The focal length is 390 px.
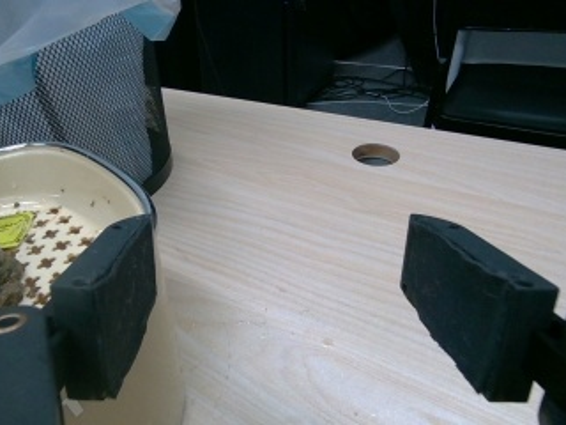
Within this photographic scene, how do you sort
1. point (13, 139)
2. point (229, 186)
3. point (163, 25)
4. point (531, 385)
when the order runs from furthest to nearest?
point (229, 186)
point (163, 25)
point (13, 139)
point (531, 385)

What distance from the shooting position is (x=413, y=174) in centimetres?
39.5

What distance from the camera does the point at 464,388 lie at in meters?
0.220

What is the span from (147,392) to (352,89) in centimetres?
232.4

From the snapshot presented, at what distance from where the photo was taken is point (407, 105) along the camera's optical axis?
208.1 centimetres

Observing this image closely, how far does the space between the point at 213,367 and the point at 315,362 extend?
6.1 centimetres

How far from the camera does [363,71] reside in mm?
2387

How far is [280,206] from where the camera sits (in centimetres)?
35.7

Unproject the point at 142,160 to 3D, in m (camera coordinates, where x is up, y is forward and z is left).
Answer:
(0.050, 0.360, 0.136)

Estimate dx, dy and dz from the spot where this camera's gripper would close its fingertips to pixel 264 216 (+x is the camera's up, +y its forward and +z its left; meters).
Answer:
(0.004, 0.232, 0.015)

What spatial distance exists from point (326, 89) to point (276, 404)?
2247mm

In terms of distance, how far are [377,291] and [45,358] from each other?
24.7cm

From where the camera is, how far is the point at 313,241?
31.8cm

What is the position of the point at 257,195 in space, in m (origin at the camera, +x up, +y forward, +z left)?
(0.016, 0.372, 0.026)

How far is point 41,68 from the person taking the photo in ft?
0.816

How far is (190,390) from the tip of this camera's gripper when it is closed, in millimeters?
149

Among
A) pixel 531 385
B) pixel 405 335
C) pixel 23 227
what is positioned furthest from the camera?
pixel 405 335

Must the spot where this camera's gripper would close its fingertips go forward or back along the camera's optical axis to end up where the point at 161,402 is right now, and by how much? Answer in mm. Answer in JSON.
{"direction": "forward", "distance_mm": 54}

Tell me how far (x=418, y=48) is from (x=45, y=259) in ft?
7.455

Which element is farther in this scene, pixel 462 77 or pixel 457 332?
pixel 462 77

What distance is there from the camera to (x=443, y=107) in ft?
3.473

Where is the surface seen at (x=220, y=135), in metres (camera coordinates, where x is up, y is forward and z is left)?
(0.097, 0.477, 0.080)

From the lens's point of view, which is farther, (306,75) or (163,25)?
(306,75)

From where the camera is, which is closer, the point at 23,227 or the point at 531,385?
the point at 531,385

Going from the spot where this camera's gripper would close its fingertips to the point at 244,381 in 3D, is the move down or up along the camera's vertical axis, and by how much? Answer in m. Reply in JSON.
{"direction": "down", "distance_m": 0.090}

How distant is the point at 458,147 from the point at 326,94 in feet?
6.236

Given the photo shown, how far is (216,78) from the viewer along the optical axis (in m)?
1.767
